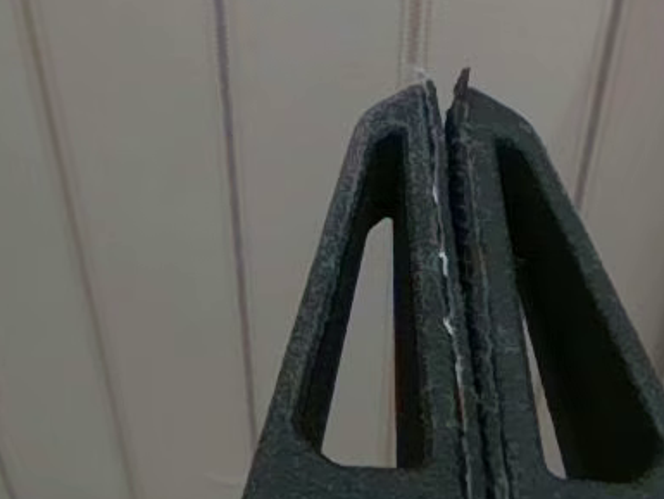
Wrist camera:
Work out how far the point at (588, 52) is from the camera's viewpoint. (in inches) Just the number. 25.2
Work out how far the point at (80, 211) is from the camera's viewpoint. (in inches) Just the number. 29.5
Work out how far the point at (119, 220) is from the camera's viewpoint. (in inches) Just the number. 29.8
